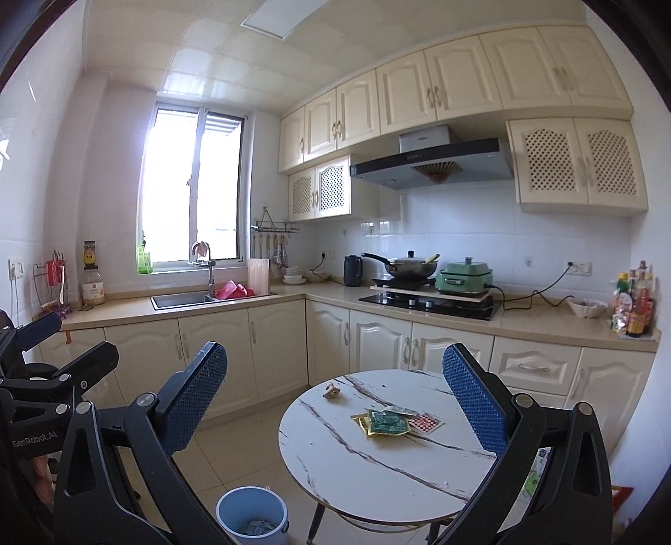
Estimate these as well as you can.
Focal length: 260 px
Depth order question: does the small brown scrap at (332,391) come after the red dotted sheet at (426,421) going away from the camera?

yep

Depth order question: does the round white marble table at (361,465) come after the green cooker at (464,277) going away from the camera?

nope

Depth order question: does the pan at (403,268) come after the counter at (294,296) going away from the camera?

nope

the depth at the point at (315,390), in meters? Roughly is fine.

0.69 m

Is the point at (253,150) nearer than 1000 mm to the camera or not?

nope

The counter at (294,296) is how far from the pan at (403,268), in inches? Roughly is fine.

30 in

